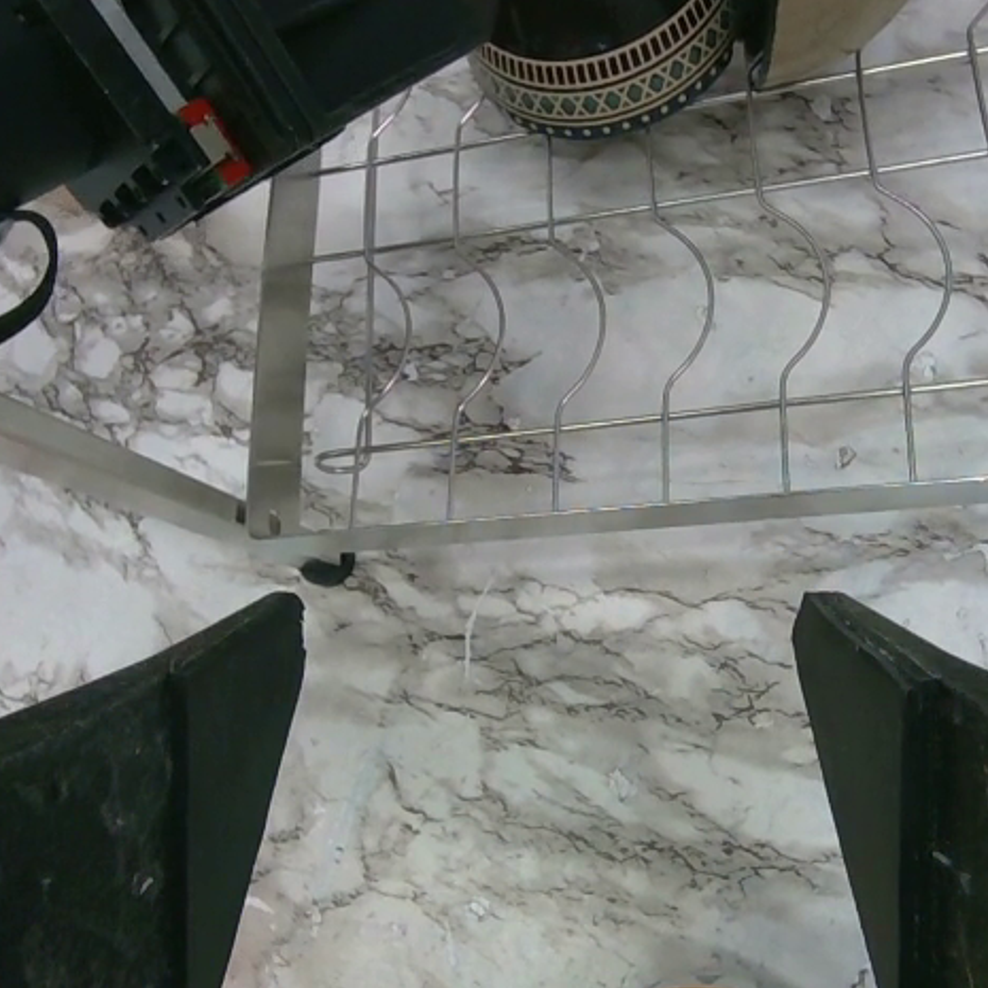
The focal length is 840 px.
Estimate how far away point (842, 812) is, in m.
0.125
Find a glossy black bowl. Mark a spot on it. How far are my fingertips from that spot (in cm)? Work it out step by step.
Where the fingertips would meet: pixel (550, 606), depth ≈ 14.9 cm
Glossy black bowl: pixel (576, 62), depth ≈ 27.6 cm
Ahead = object depth - fingertip depth = 27.6 - 14.9 = 12.7 cm
Right of the fingertips ≈ 0.3 cm
Down from the fingertips ≈ -16.4 cm
Straight-line distance = sqrt(ahead^2 + right^2 + down^2) = sqrt(12.7^2 + 0.3^2 + (-16.4)^2) = 20.7 cm
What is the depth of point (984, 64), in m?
0.332
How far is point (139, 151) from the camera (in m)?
0.203
